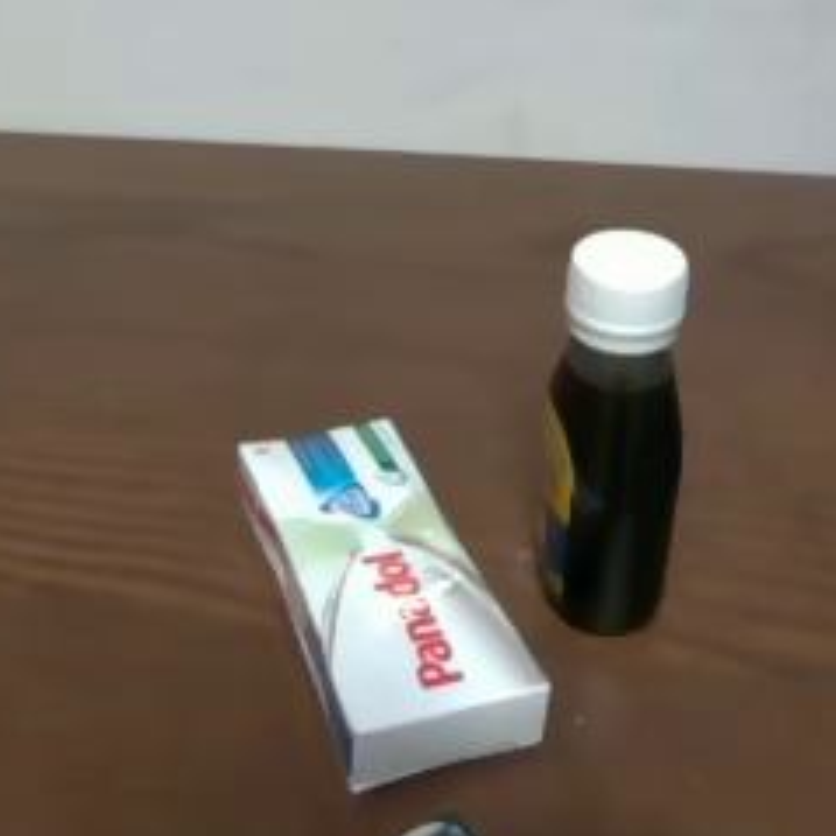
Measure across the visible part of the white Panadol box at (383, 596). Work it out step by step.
Physical size: about 4.9 cm
Edges: (299, 628), (469, 564)
Size in the image = sqrt((469 - 299)^2 + (628 - 564)^2) = 182 px
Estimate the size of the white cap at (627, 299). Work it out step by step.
Physical size: about 3.1 cm
Edges: (627, 232), (627, 355)
Size in the image = 355 - 232 = 123 px
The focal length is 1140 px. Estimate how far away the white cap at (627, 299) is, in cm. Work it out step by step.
Depth = focal length * physical size / size in the image = 1140 * 3.1 / 123 = 28.7 cm
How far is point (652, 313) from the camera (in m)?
0.274
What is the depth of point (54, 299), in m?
0.488
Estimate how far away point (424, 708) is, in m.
0.267
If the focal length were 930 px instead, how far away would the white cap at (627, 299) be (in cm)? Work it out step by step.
Depth = focal length * physical size / size in the image = 930 * 3.1 / 123 = 23.4 cm
